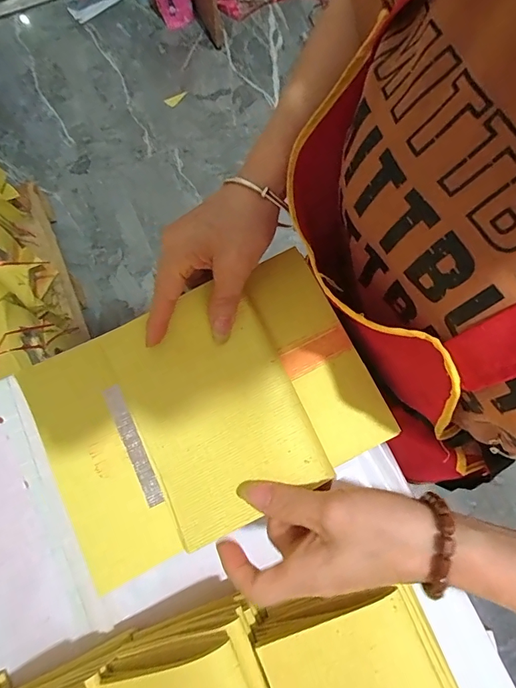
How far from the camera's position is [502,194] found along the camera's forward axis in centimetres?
15.7

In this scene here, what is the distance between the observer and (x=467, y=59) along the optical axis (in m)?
0.153

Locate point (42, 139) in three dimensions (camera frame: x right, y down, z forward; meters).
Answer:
(-0.797, -0.759, 1.535)

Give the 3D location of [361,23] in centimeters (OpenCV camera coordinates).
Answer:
(6.9, -21.5, 27.5)

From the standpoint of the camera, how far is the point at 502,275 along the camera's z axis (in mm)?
163

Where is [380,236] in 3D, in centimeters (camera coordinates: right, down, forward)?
(5.8, -5.1, 19.8)

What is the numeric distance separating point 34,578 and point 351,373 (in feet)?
1.159

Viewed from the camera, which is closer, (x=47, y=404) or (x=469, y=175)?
(x=469, y=175)

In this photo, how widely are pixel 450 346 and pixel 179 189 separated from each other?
1.446 meters

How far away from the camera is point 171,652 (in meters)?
0.307

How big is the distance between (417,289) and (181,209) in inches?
54.54

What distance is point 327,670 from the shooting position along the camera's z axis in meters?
0.381

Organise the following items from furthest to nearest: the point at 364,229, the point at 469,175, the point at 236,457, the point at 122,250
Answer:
1. the point at 122,250
2. the point at 236,457
3. the point at 364,229
4. the point at 469,175

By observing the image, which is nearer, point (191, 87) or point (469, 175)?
point (469, 175)

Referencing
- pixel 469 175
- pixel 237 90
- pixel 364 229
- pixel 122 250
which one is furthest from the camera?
pixel 237 90

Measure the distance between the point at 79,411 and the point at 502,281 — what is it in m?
0.268

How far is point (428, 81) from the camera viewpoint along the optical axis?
0.163 metres

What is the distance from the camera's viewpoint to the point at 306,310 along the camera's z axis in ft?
1.028

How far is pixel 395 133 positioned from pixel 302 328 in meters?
0.158

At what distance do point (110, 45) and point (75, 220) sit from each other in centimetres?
76.9

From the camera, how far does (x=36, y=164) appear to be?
59.27 inches

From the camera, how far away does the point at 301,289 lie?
1.040 feet

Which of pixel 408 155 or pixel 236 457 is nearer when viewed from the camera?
pixel 408 155
